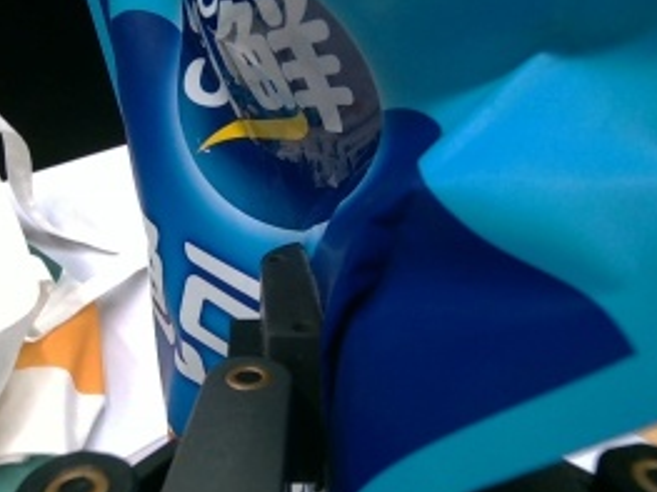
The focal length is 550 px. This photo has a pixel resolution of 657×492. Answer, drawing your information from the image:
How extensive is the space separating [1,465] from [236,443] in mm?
319

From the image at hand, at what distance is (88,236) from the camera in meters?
0.519

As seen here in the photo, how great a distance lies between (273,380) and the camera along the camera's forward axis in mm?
71

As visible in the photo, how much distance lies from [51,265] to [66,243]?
6.4 cm

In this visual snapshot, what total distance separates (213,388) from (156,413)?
0.317 metres

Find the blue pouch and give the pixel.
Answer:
(433, 260)

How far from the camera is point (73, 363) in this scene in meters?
0.342

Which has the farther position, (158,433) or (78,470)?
(158,433)

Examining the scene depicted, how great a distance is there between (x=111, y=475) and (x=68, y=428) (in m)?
0.294

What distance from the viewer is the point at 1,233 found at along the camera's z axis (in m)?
0.332

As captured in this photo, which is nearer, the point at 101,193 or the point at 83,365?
the point at 83,365

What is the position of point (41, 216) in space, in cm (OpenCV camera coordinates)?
(-29.4, -3.1, 52.4)

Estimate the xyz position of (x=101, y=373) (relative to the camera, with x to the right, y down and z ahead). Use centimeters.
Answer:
(-16.0, 9.0, 36.5)

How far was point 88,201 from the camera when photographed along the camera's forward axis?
22.74 inches

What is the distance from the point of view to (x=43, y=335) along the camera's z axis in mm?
344

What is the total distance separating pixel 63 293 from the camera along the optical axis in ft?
1.321

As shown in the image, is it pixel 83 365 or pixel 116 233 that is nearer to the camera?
pixel 83 365

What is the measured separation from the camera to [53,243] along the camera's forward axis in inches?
19.75
